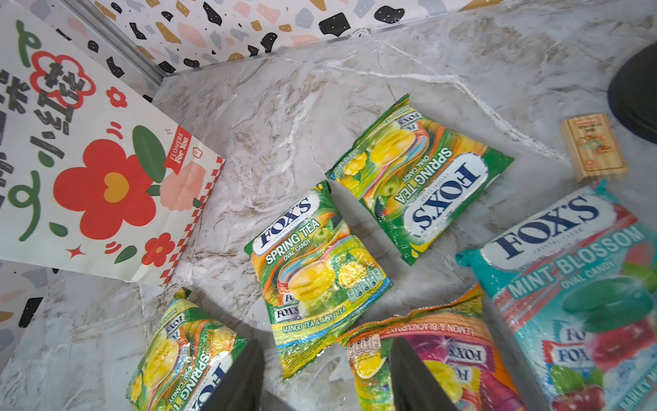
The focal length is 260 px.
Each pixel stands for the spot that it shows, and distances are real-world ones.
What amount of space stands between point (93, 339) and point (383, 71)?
1.928ft

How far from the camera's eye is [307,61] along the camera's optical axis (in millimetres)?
467

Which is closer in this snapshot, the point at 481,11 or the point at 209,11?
the point at 481,11

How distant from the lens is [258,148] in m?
0.43

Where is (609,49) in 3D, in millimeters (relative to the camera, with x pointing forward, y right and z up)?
(273, 294, 153)

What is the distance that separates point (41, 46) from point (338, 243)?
1.059ft

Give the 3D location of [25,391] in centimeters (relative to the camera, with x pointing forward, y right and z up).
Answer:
(41.7, -48.8, -28.0)

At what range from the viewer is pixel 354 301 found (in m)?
0.25

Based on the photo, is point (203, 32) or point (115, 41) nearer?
point (203, 32)

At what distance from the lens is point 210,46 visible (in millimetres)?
588

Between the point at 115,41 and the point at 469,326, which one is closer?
the point at 469,326

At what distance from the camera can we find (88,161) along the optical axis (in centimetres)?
27.4

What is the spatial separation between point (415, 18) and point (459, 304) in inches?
16.65

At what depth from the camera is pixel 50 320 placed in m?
0.46

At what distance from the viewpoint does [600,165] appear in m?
0.23

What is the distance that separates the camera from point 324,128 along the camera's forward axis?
38.9 cm

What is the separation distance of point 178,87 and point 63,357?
21.24 inches

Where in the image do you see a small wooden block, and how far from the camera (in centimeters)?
(593, 149), 23.2 centimeters
